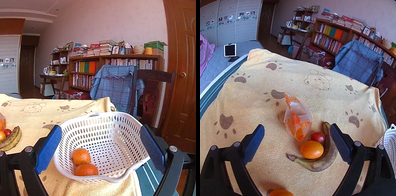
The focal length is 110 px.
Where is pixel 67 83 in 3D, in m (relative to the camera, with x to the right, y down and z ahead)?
(-0.618, -0.289, 2.229)

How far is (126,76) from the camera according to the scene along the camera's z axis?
1096mm

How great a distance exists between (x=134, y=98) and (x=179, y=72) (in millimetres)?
647

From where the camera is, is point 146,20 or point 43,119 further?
point 146,20

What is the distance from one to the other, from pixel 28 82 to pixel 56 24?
316.8 centimetres

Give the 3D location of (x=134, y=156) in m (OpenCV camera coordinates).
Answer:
(0.074, 0.121, 0.200)

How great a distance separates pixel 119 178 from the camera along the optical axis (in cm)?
10.7

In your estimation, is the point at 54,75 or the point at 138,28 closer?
the point at 138,28

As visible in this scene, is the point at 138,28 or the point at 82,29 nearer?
the point at 138,28

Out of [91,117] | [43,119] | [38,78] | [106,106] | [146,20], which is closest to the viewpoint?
[91,117]

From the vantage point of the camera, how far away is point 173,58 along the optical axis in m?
1.038

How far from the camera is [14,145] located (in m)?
0.210

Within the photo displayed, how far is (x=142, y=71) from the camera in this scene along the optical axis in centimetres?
99.4

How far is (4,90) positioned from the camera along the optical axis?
2.637 meters

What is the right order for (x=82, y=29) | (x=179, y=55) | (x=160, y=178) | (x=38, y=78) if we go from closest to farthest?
1. (x=160, y=178)
2. (x=179, y=55)
3. (x=82, y=29)
4. (x=38, y=78)

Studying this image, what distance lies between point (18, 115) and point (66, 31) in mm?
2846

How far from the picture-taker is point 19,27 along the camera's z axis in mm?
2417

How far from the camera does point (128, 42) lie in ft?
4.617

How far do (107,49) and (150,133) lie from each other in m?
1.472

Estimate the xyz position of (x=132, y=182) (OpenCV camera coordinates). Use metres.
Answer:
(0.063, 0.157, 0.157)

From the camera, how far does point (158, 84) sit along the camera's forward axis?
0.912m

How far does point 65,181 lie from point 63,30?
3318 millimetres

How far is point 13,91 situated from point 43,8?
9.212ft
